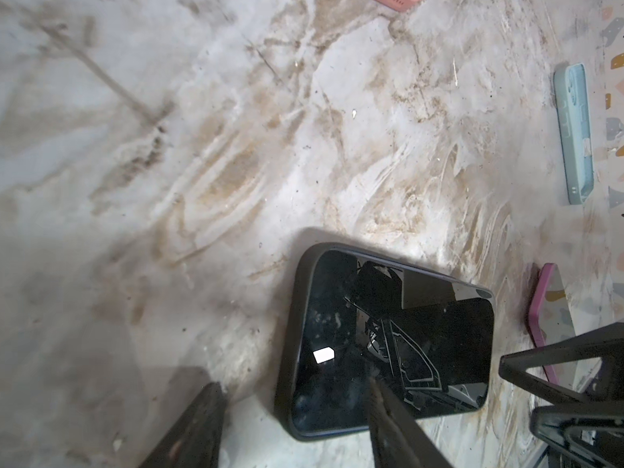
Q1. Estimate the distance from the camera to the point at column 309, row 145. In inches, please.
A1. 4.8 inches

Q2. Tell me the distance between the point at column 522, row 340 and the point at column 309, row 145. In inches, please.
A2. 10.6 inches

Q3. How far is the point at column 522, row 340 from where the picture was taken in inches?
A3. 10.2 inches

Q4. Where along the depth axis is the point at column 301, row 192, counting from the camera in inches?
A4. 4.7 inches

Q5. How far would I have to move to get from the point at column 391, row 127 to the point at column 534, row 354 in a straight line in inches?
A5. 6.6 inches

